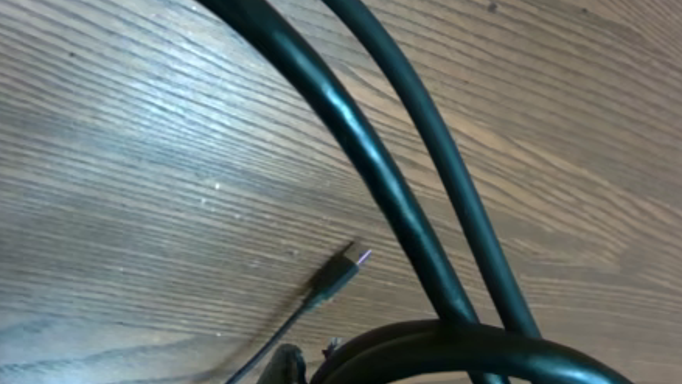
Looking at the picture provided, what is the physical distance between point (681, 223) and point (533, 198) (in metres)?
0.206

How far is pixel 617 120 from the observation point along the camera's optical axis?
1.355 feet

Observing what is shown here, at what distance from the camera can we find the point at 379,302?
0.319 metres

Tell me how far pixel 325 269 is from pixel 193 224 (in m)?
0.083

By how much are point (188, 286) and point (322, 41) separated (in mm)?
149

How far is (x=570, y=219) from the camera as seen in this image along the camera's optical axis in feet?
1.309

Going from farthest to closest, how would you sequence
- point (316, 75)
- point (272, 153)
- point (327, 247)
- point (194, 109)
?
point (327, 247) → point (272, 153) → point (194, 109) → point (316, 75)

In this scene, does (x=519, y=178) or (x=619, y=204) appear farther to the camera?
(x=619, y=204)

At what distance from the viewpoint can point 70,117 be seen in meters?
0.222

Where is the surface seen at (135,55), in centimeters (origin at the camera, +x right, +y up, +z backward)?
(-9.6, 6.4, -23.2)

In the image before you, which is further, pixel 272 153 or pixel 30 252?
pixel 272 153

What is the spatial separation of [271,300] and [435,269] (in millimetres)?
221

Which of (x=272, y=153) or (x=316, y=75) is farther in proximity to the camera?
(x=272, y=153)

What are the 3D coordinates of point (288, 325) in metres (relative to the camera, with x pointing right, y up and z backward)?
(-0.030, -0.077, -0.288)

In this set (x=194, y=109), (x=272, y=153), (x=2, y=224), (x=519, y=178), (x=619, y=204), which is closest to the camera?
(x=2, y=224)

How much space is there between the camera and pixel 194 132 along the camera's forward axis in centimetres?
24.9

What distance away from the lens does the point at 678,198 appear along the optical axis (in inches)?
18.51

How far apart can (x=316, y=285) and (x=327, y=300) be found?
0.013 metres

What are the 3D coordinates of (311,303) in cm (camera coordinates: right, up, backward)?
(-1.7, -6.5, -29.4)

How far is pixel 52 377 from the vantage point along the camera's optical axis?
0.755ft

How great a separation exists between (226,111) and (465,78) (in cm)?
16.1

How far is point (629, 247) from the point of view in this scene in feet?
1.455

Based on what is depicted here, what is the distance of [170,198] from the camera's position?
0.247 metres
